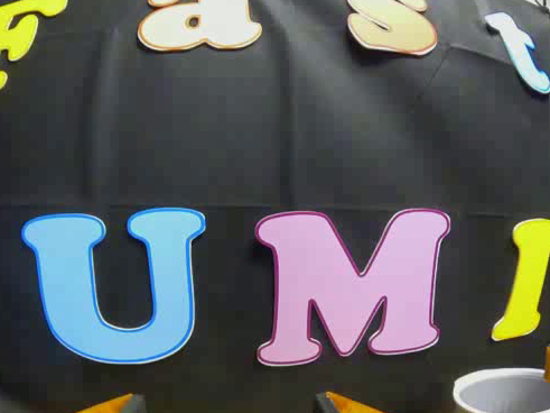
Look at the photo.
<question>Is it more than 20 cm from the camera to the surface at [178, 2]?</question>
<answer>yes</answer>
<question>Please determine how far apart the surface at [485, 294] and the surface at [295, 251] are. In centimetres, please.</question>
<answer>approx. 31.2 cm</answer>
<question>Need depth of the surface at [359, 134] from the camera. In centimetres, please.</question>
<answer>approx. 43.6 cm</answer>
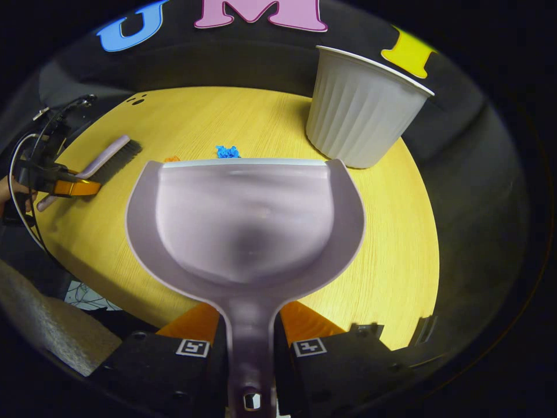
<question>Is it more than 48 cm from the camera to the bin located at [361, 110]?</question>
<answer>no</answer>
<question>Please determine how far apart the bin located at [361, 110] and the dustpan located at [245, 223] are. In centimetres, please.</question>
<answer>approx. 23.5 cm</answer>
<question>Need depth of the surface at [399, 233] from the camera. In centimetres, please.</question>
<answer>approx. 27.8 cm</answer>
